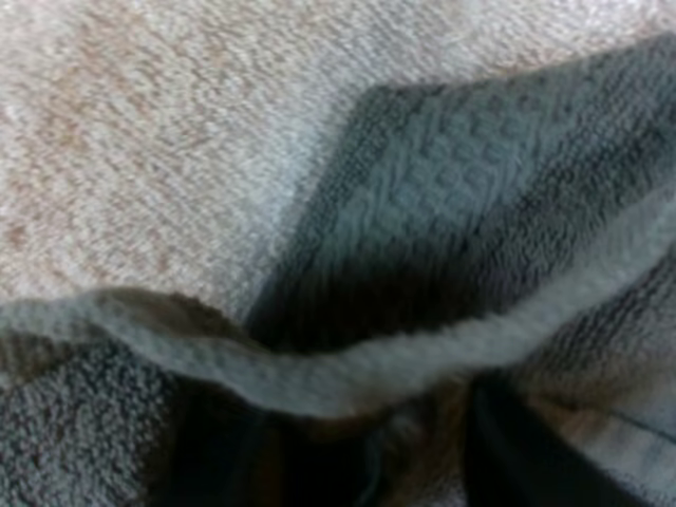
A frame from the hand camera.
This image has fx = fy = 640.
Operator: What's the distance from my viewpoint to pixel x=643, y=38, in millimeters? Return JSON.
Robot: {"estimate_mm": 148}
Operator: Report the depth value at pixel x=32, y=32. [millimeters] Return JSON.
Robot: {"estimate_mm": 143}
Operator: Tell me the distance from the viewpoint to pixel x=63, y=102. [millimeters] Return JSON.
Robot: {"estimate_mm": 146}
Operator: Roughly how far is pixel x=27, y=164 from pixel x=32, y=32 in the actual scene, in millimeters? Return JSON.
Robot: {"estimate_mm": 29}
Operator: If you stretched a string from pixel x=63, y=102 straight to pixel x=490, y=51, how long would it be, in millimeters? Return JSON.
Robot: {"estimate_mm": 97}
Operator: what is distance of pixel x=130, y=170 to the camera
[millimeters] Return JSON.
Robot: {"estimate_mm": 148}
